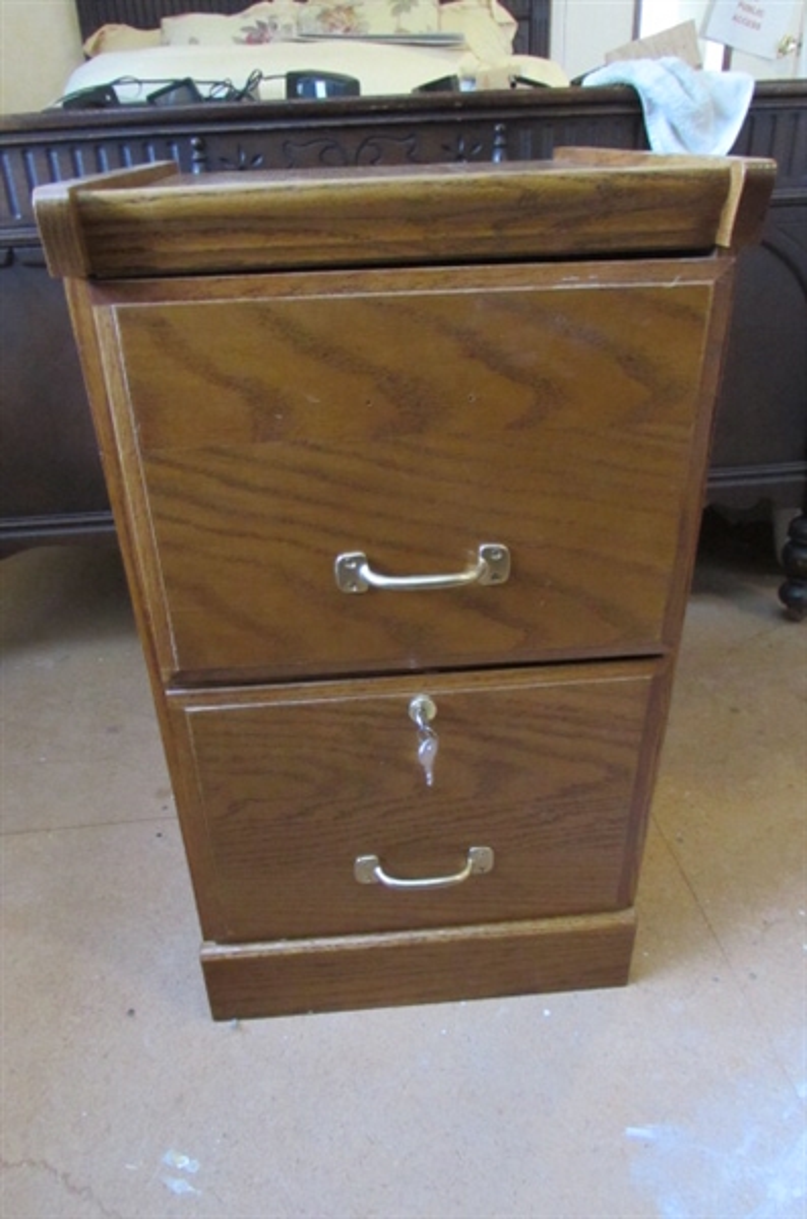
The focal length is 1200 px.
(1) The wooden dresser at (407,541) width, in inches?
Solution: 19.7 in.
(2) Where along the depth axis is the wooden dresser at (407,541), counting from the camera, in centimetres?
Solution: 106.4 cm.
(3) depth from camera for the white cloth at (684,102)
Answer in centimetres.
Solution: 152.4 cm.
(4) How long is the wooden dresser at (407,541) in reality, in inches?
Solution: 28.8 in.
